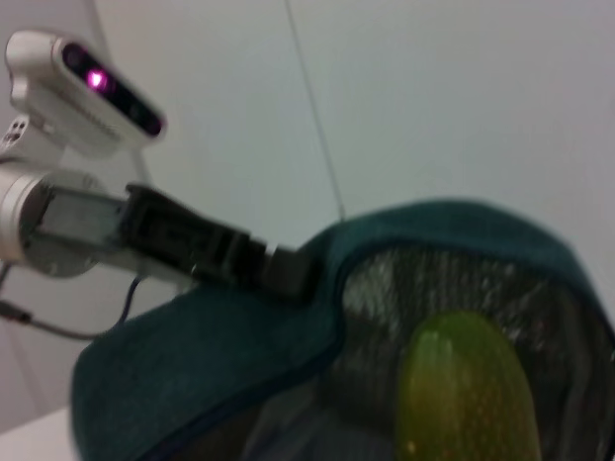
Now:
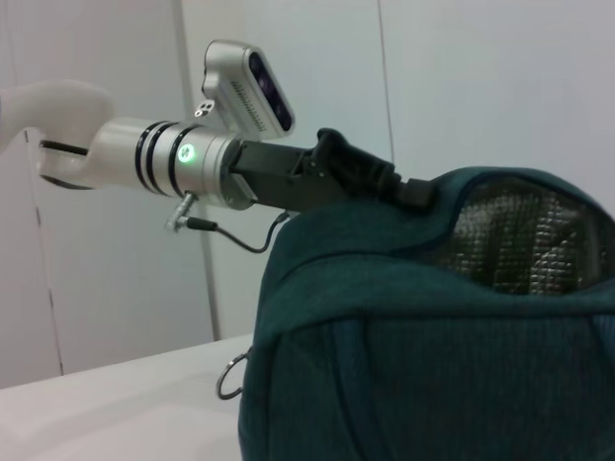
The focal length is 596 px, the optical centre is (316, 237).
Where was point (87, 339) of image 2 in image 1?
[49, 363]
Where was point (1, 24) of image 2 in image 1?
out of view
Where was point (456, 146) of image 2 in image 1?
[390, 128]
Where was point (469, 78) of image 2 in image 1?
[391, 43]
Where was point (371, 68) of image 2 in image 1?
[282, 38]
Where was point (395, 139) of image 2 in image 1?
[323, 122]
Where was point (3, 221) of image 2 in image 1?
out of view
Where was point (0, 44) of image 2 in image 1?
out of view
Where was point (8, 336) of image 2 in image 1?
out of view
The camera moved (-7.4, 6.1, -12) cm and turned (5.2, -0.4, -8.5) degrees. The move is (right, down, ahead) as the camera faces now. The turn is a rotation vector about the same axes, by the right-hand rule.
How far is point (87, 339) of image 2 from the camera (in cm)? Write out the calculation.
Same point in image 1: (49, 363)
Lens distortion: small
Corrected for the turn = (49, 363) rotated by (-5.2, 0.4, 8.5) degrees = (29, 378)
Parallax in x = 29 - 87 = -58 px
Pixels from centre = 29 - 316 = -287 px
Depth = (focal length * move right - pixels from centre * move ahead) / parallax = (596 * (-7.4) - (-287) * (-12)) / (-58) = (-4410.4 - 3444) / (-58) = -7854.4 / (-58) = 135.4 cm
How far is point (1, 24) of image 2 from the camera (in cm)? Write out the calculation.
Same point in image 1: out of view, so can't triangulate
Estimated depth ~ 127.0 cm
